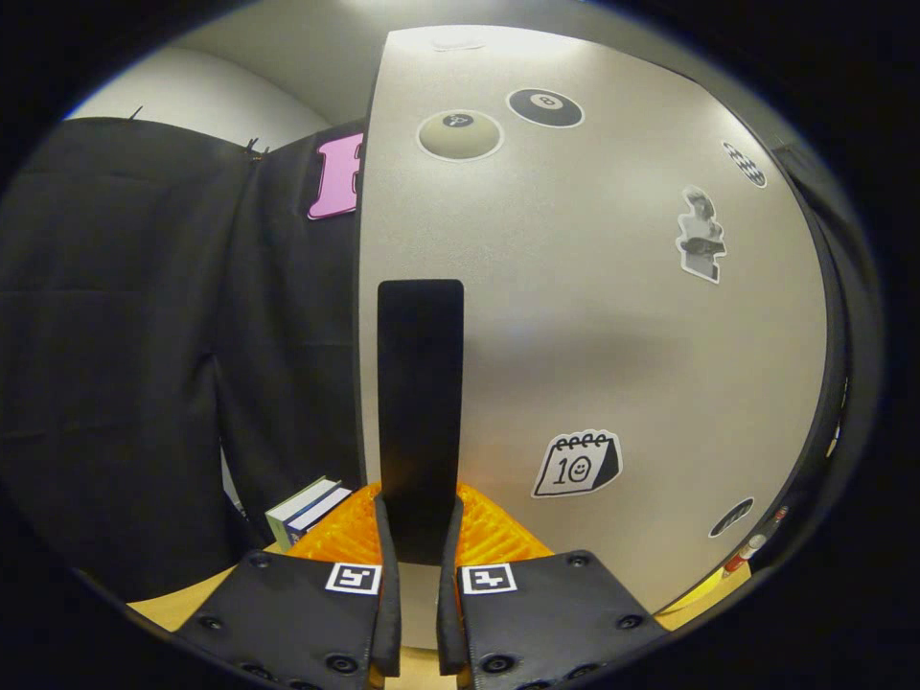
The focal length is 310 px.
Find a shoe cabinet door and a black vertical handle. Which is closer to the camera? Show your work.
Shoe cabinet door: pixel (590, 315), depth ≈ 13.8 cm
Black vertical handle: pixel (419, 383), depth ≈ 11.4 cm
Depths: 11.4 < 13.8
Closer to the camera: black vertical handle
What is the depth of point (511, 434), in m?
0.153
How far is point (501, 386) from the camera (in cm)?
15.2
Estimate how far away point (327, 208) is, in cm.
69.5
